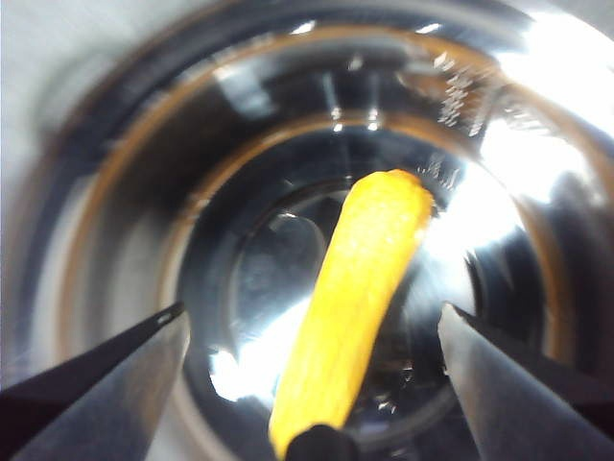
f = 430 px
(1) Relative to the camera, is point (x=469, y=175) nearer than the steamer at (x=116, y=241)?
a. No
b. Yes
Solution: a
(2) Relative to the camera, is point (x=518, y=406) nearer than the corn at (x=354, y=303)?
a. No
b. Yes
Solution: b
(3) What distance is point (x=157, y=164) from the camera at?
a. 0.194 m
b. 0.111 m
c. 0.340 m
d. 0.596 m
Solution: a
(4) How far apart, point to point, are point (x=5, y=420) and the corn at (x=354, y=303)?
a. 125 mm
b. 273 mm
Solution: a
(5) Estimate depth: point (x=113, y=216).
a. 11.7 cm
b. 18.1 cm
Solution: b
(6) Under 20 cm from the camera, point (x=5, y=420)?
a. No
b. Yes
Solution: b
